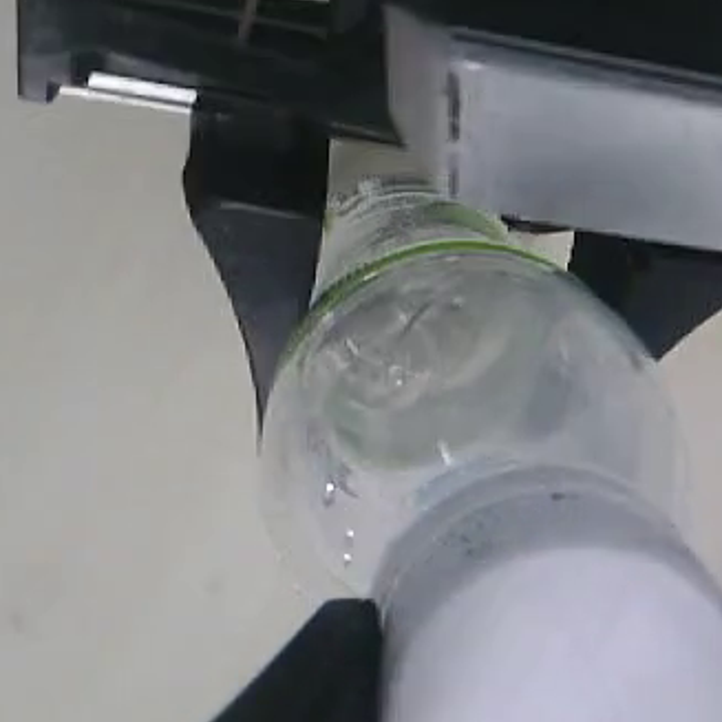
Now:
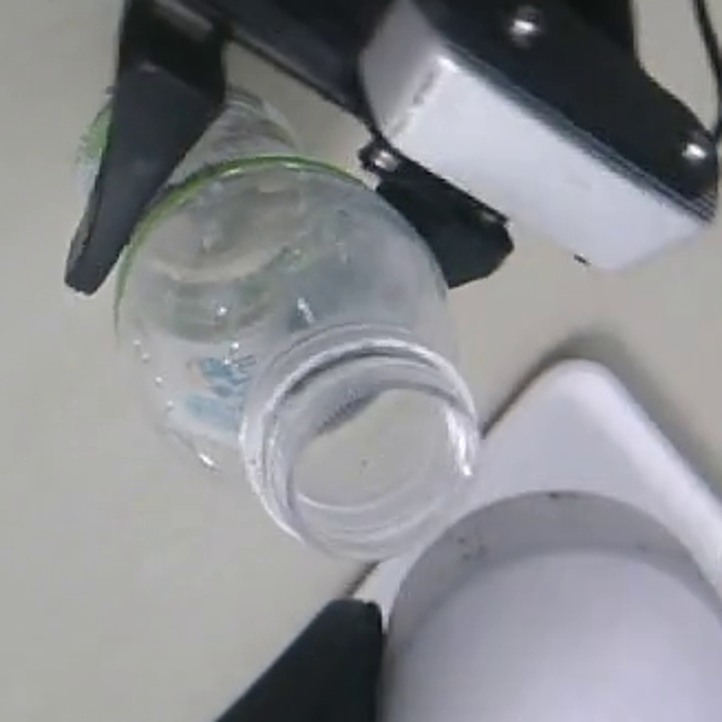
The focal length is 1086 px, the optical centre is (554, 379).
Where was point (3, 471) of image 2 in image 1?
hidden
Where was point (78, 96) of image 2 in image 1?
hidden
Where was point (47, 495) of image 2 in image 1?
hidden
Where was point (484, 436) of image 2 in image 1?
out of view
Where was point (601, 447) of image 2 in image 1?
out of view
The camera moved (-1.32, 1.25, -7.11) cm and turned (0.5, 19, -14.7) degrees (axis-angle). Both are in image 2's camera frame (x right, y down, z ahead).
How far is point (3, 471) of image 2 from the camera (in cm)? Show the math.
Same point in image 1: hidden, so can't triangulate
Estimated depth ≈ 36.9 cm
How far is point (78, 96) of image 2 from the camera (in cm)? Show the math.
Same point in image 1: hidden, so can't triangulate
Estimated depth ≈ 34.7 cm
